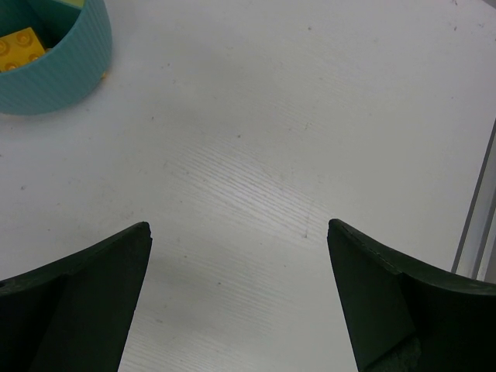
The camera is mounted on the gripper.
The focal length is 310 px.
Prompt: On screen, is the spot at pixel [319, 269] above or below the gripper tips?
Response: below

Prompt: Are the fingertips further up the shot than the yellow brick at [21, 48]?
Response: no

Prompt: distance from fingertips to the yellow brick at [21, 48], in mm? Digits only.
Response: 202

